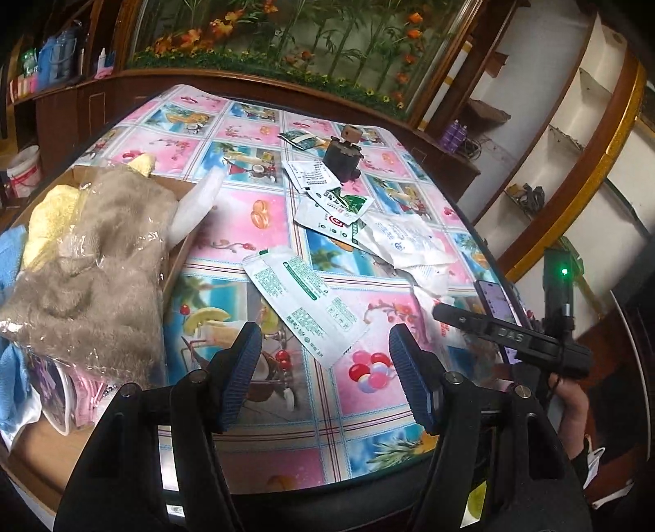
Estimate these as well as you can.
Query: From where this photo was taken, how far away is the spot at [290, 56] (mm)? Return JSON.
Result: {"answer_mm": 987}
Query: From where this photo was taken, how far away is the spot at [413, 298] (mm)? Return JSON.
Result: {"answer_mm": 288}
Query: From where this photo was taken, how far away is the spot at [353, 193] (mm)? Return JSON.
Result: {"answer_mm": 401}
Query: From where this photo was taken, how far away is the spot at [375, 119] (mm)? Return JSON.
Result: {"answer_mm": 1270}
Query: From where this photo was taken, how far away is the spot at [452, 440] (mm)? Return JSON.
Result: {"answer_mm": 49}
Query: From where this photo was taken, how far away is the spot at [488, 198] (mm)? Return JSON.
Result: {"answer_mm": 1410}
